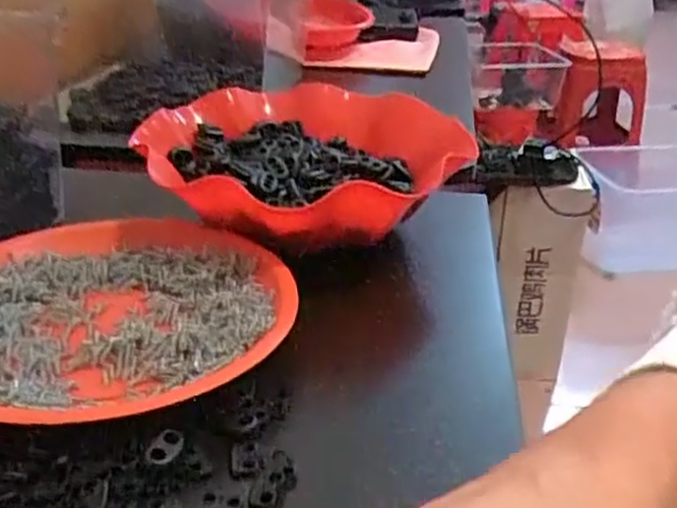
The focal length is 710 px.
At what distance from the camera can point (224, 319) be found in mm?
373

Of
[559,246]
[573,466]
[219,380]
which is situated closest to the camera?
[573,466]

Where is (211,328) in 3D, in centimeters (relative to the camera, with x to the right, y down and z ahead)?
(-6.5, 3.8, 36.7)

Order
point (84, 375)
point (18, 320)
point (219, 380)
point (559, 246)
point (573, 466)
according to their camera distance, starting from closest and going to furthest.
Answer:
point (573, 466) → point (219, 380) → point (84, 375) → point (18, 320) → point (559, 246)

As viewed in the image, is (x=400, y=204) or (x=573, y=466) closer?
(x=573, y=466)

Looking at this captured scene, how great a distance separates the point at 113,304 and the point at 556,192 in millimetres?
1158

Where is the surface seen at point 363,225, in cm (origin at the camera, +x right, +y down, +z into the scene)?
(1.5, -1.7, 43.4)

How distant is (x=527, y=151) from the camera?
146.0 cm

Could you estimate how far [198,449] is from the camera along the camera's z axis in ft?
1.00

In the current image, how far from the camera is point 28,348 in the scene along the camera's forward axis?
364 millimetres

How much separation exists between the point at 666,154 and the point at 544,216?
1246 mm

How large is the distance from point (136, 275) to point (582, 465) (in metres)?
0.31

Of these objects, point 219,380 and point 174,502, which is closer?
point 174,502

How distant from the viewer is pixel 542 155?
1443 millimetres

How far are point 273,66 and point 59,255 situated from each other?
1.901 ft

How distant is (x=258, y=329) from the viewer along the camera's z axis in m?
0.35

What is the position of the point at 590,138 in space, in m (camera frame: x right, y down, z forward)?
(0.914, -0.419, 2.574)

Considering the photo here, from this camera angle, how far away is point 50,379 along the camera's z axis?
34.5cm

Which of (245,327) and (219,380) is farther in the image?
(245,327)

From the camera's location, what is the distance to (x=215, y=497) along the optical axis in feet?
0.95

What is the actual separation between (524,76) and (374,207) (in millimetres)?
2015

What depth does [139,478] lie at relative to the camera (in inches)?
11.39

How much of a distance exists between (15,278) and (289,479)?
0.22 m
